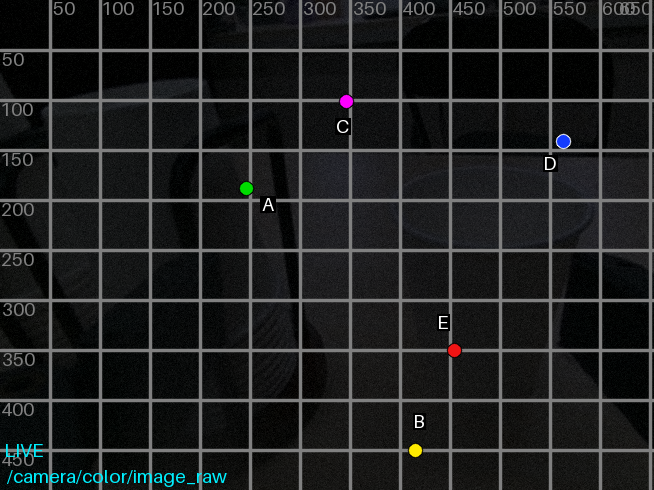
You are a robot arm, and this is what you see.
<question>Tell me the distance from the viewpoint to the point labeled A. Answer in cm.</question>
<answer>Around 46.5 centimetres</answer>
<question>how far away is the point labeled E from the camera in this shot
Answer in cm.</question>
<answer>Around 17.5 centimetres</answer>
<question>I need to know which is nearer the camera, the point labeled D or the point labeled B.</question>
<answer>The point labeled B</answer>
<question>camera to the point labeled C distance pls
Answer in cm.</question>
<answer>Around 159.4 centimetres</answer>
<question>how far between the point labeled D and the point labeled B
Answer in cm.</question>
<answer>Around 116.5 centimetres</answer>
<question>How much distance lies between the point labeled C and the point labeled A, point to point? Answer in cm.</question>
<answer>Around 122.9 centimetres</answer>
